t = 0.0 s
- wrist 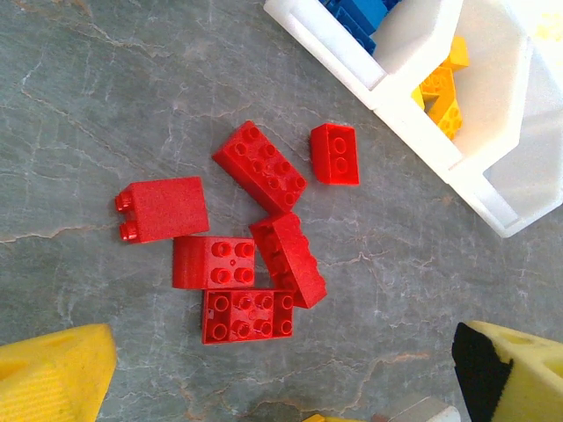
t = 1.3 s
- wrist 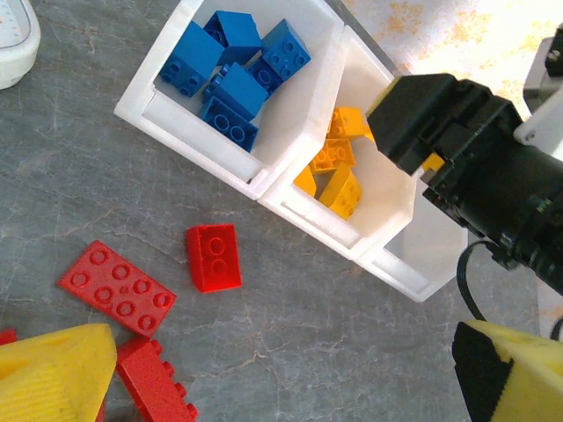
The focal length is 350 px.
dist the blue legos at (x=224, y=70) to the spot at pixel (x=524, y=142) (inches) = 8.5
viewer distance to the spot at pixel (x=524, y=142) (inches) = 7.8
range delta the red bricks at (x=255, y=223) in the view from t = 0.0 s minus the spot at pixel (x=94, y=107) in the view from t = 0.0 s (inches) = 1.7
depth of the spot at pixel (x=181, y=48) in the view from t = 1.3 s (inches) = 10.0
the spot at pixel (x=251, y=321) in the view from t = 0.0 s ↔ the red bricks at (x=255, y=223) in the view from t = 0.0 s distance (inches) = 2.6
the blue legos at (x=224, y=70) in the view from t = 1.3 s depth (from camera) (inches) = 11.1
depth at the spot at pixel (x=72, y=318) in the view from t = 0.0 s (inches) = 7.2
